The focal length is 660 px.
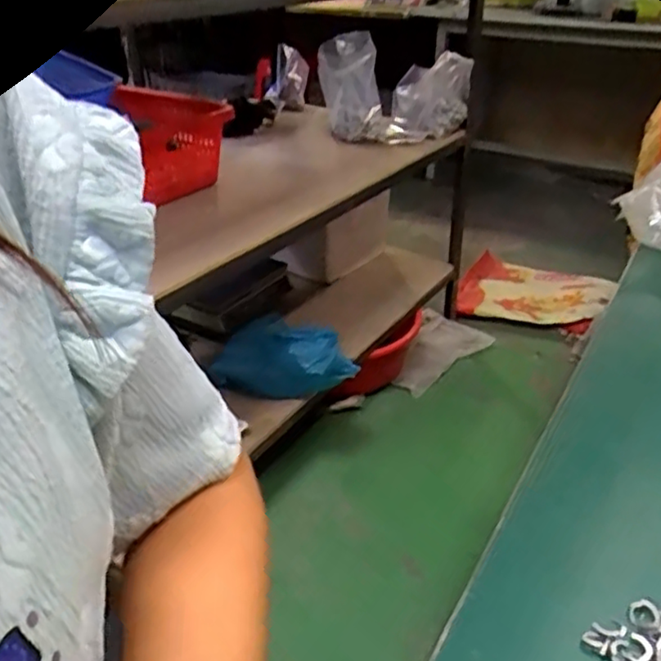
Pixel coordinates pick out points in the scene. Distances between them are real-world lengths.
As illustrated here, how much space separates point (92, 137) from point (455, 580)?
3.142 ft

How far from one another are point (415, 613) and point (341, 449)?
451 mm

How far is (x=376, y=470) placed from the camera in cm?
134.3

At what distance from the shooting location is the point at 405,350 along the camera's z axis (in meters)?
1.772

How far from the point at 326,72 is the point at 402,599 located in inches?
48.21

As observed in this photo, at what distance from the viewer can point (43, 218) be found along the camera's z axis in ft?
0.734

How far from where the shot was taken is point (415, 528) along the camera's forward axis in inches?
45.76

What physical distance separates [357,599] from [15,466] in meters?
1.029

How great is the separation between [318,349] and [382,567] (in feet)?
1.379

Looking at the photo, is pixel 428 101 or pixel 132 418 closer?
pixel 132 418

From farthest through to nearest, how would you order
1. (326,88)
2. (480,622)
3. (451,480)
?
(326,88), (451,480), (480,622)

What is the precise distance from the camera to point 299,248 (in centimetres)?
168.9

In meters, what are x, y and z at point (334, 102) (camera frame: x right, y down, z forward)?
(0.011, -0.574, 1.652)

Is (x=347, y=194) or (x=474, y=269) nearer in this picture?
(x=347, y=194)

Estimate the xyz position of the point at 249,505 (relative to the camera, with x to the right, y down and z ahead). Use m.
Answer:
(-0.041, 0.087, 0.328)

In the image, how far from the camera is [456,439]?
1366 mm

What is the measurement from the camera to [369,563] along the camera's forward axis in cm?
114.9

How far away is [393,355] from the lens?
1.773 m

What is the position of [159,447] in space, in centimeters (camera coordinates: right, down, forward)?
(-7.6, 5.2, 29.3)

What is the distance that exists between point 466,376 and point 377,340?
0.303 metres

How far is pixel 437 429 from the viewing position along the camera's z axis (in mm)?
1438

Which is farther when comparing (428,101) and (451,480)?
(428,101)

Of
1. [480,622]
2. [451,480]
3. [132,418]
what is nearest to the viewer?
[132,418]
